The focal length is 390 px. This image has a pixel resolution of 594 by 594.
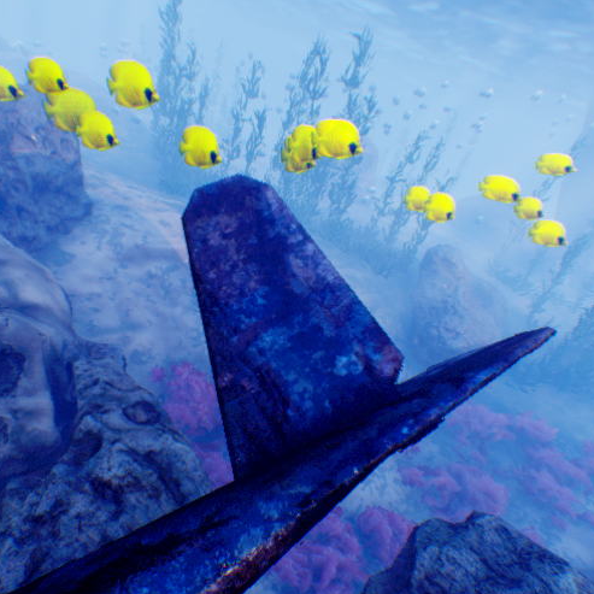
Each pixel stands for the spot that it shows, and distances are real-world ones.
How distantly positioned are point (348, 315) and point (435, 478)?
348 inches

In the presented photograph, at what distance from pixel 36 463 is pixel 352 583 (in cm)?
629

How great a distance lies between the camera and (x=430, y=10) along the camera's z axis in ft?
88.7

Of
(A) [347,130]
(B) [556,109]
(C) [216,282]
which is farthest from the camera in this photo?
(B) [556,109]

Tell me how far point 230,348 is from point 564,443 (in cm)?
1420

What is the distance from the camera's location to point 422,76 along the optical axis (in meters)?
55.1

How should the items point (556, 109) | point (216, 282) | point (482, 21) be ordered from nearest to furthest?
point (216, 282) → point (482, 21) → point (556, 109)

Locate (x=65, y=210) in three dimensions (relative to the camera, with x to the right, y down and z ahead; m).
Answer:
(-6.07, -2.26, 9.62)

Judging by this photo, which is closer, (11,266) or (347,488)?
(347,488)

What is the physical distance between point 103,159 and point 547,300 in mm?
24623

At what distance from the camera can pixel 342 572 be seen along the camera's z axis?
7227 millimetres

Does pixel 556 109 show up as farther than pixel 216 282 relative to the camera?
Yes

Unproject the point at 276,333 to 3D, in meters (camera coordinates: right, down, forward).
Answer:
(-0.19, 0.30, 3.19)

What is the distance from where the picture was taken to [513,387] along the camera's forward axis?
49.0 feet

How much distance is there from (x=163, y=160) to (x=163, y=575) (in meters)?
20.2

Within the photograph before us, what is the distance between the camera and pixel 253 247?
3446 mm

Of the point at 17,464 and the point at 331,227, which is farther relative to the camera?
the point at 331,227

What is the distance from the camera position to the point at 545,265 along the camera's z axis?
2686 cm

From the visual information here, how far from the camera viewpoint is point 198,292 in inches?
127

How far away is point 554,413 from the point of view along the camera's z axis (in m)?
14.6

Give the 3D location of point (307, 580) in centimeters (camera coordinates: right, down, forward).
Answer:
(17, 515, 692)

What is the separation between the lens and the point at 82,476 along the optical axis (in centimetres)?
347

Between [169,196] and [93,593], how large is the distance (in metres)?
15.3
